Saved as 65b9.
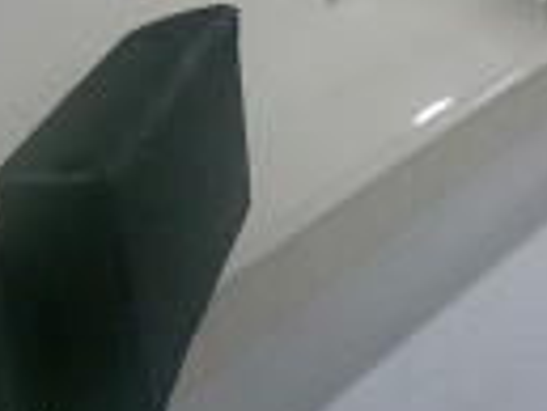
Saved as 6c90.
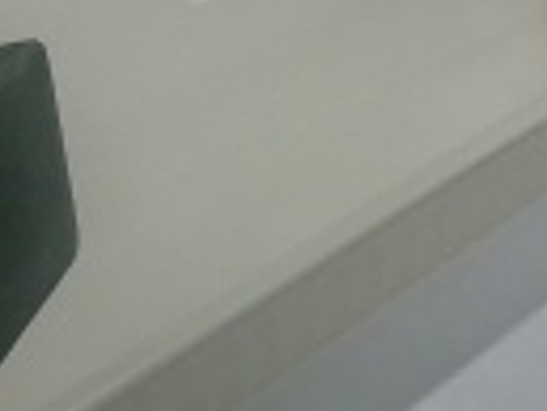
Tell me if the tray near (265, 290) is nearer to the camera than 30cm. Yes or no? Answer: yes
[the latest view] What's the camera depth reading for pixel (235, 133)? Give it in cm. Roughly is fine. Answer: 22
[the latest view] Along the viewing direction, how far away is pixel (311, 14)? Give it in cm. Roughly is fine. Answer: 24
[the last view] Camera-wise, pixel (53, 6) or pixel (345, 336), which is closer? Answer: pixel (345, 336)
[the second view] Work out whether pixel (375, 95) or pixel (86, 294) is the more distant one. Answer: pixel (375, 95)
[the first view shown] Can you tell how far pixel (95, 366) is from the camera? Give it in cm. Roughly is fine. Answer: 8
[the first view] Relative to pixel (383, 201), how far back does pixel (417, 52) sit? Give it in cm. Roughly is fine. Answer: 5
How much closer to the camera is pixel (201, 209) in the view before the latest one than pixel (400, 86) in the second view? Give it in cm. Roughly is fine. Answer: 13
